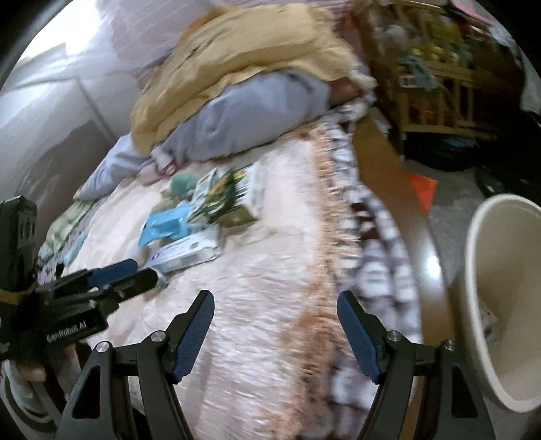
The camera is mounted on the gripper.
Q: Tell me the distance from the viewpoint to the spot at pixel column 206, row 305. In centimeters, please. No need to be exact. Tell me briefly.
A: The camera sees the spot at pixel column 206, row 305 at a depth of 11 cm.
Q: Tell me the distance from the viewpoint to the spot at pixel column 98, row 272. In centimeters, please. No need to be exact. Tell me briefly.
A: The camera sees the spot at pixel column 98, row 272 at a depth of 16 cm.
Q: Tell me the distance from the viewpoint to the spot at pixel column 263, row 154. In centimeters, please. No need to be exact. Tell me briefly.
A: The camera sees the spot at pixel column 263, row 154 at a depth of 36 cm.
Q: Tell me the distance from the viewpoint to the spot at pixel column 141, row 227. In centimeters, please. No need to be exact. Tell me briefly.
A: The camera sees the spot at pixel column 141, row 227 at a depth of 41 cm.
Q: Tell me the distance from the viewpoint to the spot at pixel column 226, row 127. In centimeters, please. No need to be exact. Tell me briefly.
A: The camera sees the spot at pixel column 226, row 127 at a depth of 32 cm.
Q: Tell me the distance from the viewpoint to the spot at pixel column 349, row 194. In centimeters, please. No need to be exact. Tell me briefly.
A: The camera sees the spot at pixel column 349, row 194 at a depth of 22 cm.
